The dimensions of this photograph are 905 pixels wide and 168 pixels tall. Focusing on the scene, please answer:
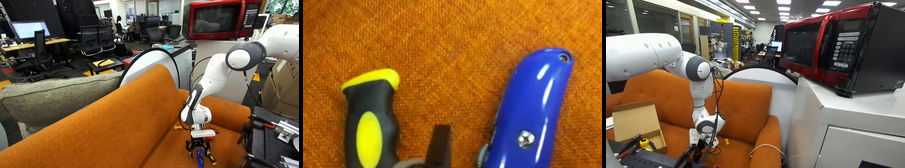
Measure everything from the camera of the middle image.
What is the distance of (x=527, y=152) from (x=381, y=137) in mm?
67

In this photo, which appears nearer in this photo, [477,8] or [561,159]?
[561,159]

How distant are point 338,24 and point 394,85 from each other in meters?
0.06

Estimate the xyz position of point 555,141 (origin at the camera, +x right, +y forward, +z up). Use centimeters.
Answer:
(5.2, 17.5, -2.9)

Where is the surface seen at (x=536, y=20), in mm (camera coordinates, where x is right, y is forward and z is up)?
(48, 201, 36)

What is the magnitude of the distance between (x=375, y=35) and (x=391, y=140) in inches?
2.57

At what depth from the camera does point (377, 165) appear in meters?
0.16

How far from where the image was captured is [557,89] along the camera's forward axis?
0.539 feet

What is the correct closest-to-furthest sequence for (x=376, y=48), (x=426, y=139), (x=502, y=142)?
(x=502, y=142) < (x=426, y=139) < (x=376, y=48)

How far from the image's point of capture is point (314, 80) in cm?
19.6

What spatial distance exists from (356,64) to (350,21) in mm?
27

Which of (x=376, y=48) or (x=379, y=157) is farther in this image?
(x=376, y=48)

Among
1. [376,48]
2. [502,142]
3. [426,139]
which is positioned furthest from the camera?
[376,48]

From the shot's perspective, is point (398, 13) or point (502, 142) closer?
point (502, 142)

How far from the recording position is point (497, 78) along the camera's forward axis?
0.19 metres

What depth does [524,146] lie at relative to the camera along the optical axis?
0.506 feet

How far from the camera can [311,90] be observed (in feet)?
0.64

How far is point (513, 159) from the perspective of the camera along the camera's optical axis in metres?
0.15

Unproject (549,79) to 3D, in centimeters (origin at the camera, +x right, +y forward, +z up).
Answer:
(4.6, 16.5, 0.2)

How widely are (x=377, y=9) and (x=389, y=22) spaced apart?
0.01 m

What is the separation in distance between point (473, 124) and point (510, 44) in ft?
0.17

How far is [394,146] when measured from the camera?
0.17 m

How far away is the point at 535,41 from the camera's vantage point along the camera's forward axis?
19.6 cm
